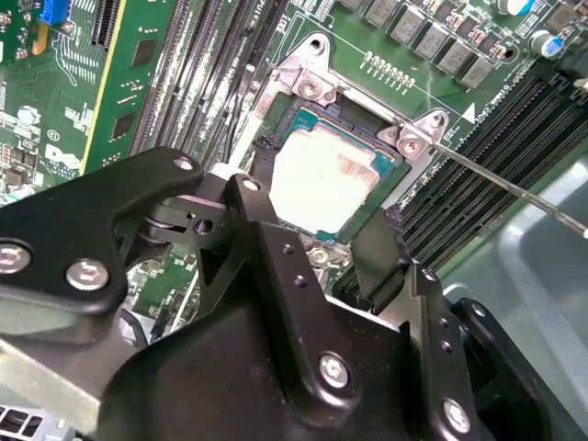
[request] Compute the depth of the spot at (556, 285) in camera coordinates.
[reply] 14.3 centimetres.
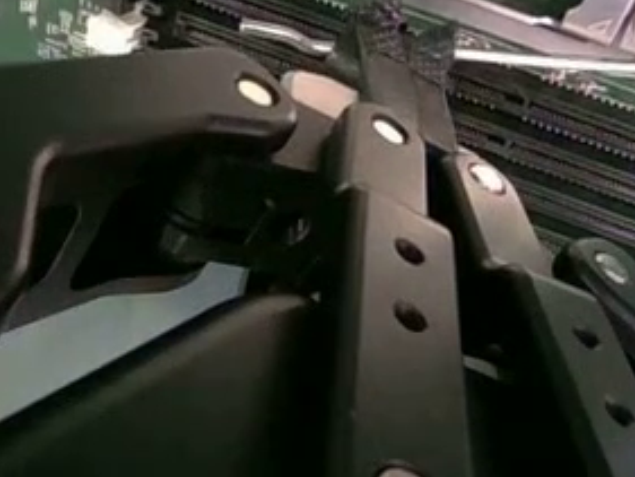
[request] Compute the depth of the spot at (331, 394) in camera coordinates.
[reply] 7.3 centimetres.
